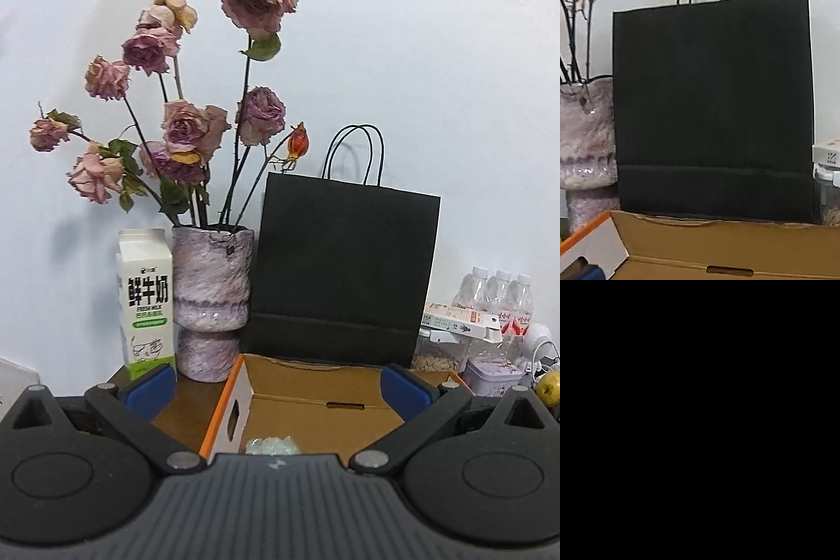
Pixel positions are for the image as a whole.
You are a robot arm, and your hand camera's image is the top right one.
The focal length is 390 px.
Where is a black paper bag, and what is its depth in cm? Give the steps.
Location: (715, 108)
Opposite edges: (709, 1), (719, 219)
Apparent size = √((719 - 709)² + (219 - 1)²) = 218 px
Actual size ≈ 26.0 cm
Depth = focal length × actual size / apparent size = 390 × 26.0 / 218 = 46.5 cm
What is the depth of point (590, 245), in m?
0.433
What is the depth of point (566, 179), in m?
0.493
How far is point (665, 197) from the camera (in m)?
0.487
